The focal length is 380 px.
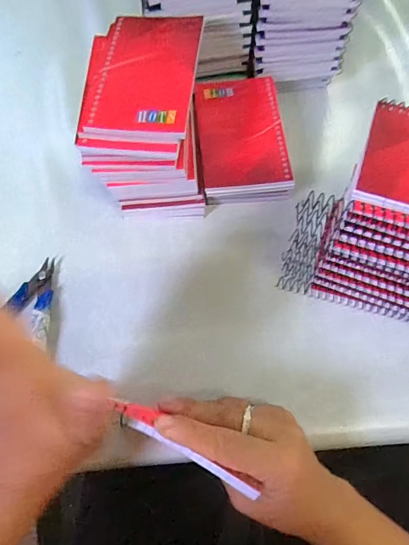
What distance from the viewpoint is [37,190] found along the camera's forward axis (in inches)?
16.00

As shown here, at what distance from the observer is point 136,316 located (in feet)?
1.125

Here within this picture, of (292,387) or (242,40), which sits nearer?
(292,387)

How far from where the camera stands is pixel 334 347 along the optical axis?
0.324m

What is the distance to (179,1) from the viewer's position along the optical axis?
334 millimetres

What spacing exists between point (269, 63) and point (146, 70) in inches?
5.81

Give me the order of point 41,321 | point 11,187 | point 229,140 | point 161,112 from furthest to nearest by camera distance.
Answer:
1. point 11,187
2. point 229,140
3. point 41,321
4. point 161,112

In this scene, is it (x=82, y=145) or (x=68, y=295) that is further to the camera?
(x=68, y=295)

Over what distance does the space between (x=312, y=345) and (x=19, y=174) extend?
0.353m

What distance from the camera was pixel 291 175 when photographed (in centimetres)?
33.9

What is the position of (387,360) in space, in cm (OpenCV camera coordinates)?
(15.4, 7.4, 31.9)

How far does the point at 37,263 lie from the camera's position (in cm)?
36.3

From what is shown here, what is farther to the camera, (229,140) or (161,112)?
(229,140)

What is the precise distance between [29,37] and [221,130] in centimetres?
32.7

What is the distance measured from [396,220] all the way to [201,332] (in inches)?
7.08

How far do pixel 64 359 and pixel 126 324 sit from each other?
0.193ft

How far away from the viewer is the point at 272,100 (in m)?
0.376

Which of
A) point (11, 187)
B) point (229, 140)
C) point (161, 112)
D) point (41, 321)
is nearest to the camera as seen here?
point (161, 112)

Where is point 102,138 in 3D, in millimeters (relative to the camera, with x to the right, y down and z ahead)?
(-80, -105, 296)

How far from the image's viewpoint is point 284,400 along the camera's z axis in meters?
0.307

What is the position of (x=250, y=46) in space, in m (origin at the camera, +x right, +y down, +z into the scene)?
(0.047, -0.228, 0.381)

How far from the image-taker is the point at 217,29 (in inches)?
14.16

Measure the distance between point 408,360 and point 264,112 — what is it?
0.261 m
